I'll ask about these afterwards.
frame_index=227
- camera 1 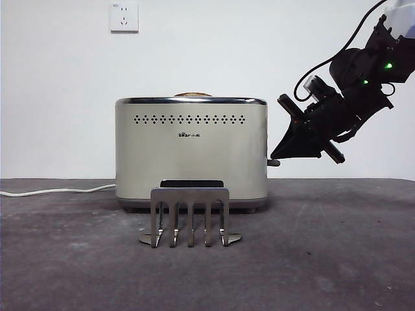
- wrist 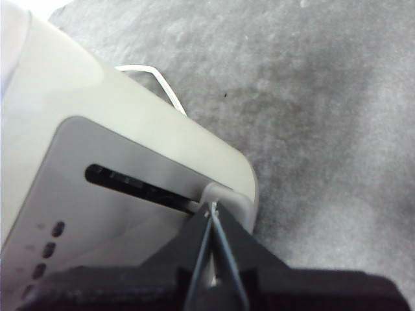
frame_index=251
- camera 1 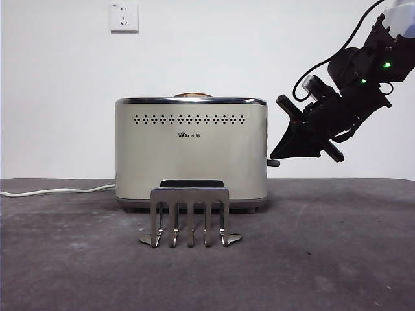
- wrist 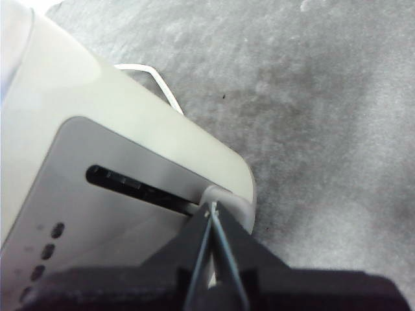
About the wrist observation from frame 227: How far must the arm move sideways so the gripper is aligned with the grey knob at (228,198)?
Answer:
0.8 centimetres right
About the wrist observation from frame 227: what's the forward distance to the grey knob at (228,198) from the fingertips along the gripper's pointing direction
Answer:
around 3.2 centimetres
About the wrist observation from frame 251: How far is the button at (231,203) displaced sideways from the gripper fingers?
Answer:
0.9 centimetres right
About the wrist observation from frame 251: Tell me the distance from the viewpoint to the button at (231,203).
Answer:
around 15.5 centimetres
